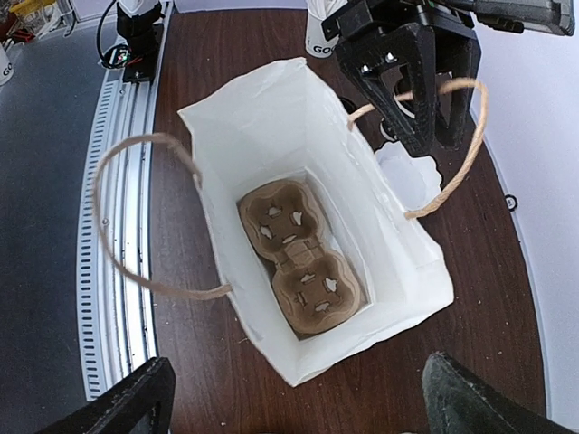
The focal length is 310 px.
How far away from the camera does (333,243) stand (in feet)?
1.515

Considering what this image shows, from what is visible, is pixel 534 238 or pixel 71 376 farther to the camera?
pixel 534 238

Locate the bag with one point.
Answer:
(398,262)

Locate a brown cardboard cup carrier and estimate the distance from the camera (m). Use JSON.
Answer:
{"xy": [298, 258], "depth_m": 0.457}

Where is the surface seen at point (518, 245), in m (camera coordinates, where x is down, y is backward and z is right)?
(0.065, -0.528, 0.476)

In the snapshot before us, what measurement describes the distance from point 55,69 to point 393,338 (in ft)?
2.965

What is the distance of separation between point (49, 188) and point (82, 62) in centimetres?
32.7

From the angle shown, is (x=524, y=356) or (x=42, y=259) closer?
(x=42, y=259)

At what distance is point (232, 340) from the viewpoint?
1.314 ft

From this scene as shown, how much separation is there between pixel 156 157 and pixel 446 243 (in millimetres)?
527

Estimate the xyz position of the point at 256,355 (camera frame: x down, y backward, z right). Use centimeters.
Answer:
(19.8, -39.9, -5.3)

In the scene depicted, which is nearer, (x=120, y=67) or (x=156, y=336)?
(x=156, y=336)

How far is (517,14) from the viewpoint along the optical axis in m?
0.108

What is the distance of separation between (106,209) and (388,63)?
45.9 cm

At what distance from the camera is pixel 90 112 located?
0.491m

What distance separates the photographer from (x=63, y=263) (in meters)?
0.392

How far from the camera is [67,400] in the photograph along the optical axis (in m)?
0.318

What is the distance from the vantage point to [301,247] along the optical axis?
0.463 m

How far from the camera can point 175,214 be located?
0.451m
